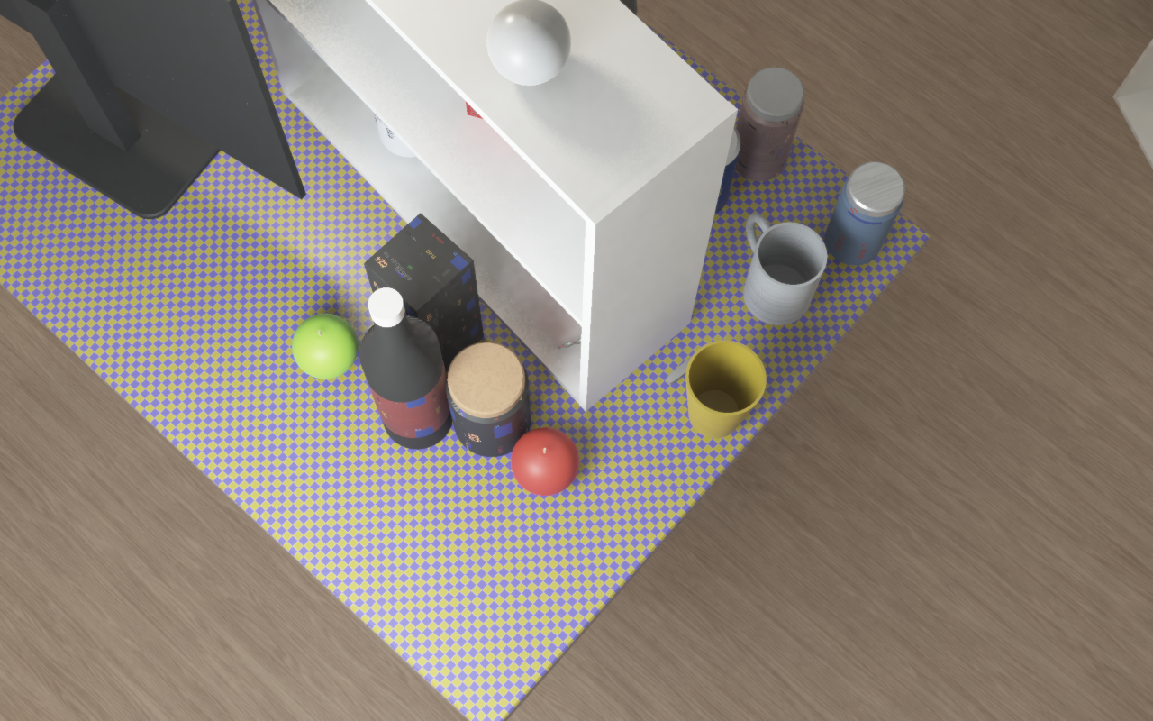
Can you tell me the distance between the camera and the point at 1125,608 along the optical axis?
2188 millimetres

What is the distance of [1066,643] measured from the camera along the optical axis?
216.8 centimetres

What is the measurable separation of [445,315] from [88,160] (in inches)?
19.74

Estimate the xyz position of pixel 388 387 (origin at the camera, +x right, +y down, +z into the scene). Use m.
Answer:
(-0.175, 0.026, 1.313)

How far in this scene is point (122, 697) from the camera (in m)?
2.12

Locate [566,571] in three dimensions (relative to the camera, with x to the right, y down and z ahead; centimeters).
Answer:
(-1.1, 21.6, 144.2)

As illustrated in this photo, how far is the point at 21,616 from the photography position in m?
2.17

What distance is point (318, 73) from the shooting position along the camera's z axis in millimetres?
1639

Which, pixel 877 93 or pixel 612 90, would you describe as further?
pixel 877 93

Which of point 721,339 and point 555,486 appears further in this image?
point 721,339

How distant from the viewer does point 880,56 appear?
2.54m

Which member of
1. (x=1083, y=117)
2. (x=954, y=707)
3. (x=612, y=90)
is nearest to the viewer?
(x=612, y=90)

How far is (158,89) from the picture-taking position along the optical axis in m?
1.43

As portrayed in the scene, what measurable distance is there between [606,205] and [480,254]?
48.1 centimetres

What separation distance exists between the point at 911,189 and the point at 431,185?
1.14m

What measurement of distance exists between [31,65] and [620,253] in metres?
1.73

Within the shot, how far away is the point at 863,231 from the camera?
4.872ft
